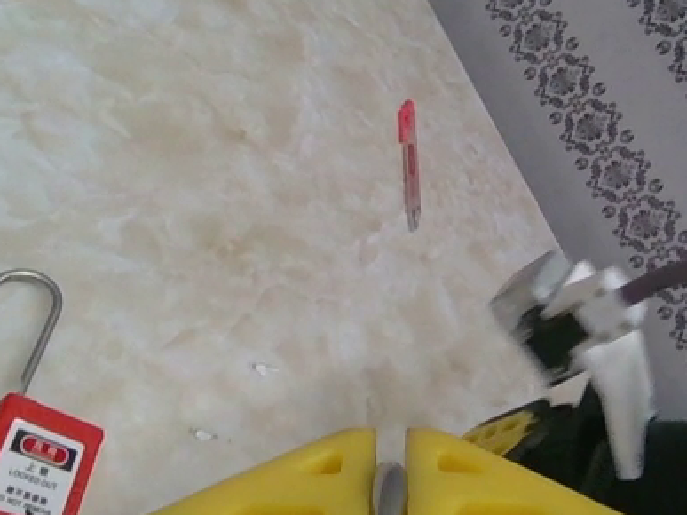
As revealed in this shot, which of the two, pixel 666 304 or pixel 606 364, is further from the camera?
pixel 666 304

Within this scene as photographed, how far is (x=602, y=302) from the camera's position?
0.757ft

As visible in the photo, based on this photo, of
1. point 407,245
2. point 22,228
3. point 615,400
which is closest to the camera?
point 615,400

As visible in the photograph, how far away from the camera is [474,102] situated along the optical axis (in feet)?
2.402

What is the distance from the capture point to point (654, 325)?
716mm

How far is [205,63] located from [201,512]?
1.357 feet

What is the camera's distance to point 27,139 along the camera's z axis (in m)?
0.330

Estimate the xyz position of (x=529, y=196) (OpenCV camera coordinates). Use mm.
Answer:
(195, -64, 717)

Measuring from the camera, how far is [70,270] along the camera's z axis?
315 mm

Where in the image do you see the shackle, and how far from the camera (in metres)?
[2, 324], 0.285 metres

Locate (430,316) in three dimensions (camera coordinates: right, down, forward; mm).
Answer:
(61, 41, 490)

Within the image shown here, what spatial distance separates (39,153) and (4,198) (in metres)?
0.033

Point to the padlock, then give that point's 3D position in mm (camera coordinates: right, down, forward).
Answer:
[20,475], at (-109, 73, 245)

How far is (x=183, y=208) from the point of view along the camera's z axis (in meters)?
0.378

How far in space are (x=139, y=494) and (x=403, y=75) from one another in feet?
1.504

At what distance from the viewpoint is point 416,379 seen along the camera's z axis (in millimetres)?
450

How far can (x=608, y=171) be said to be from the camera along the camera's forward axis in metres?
0.729

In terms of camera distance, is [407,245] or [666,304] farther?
[666,304]

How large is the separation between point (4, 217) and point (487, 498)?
28.6 centimetres
